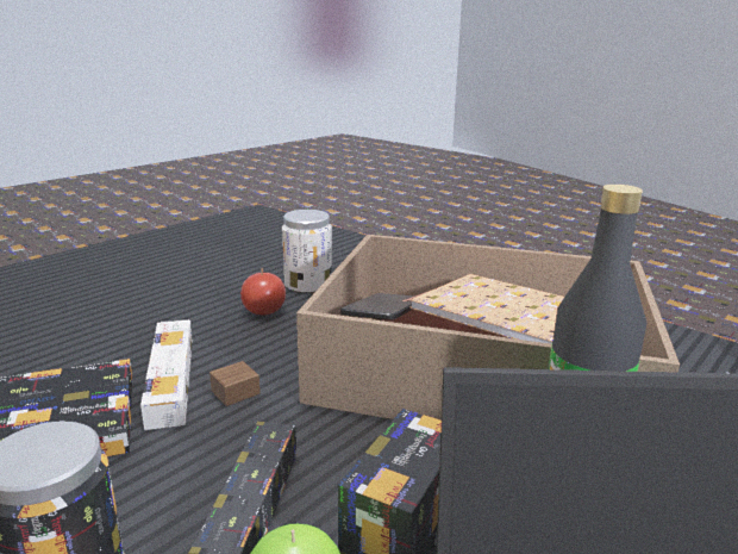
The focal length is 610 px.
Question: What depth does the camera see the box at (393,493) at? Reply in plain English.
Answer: The box at (393,493) is at a depth of 477 millimetres.

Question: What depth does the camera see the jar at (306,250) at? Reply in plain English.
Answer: The jar at (306,250) is at a depth of 1007 millimetres.

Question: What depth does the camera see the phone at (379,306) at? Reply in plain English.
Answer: The phone at (379,306) is at a depth of 777 millimetres.

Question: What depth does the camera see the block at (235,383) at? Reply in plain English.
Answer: The block at (235,383) is at a depth of 727 millimetres.

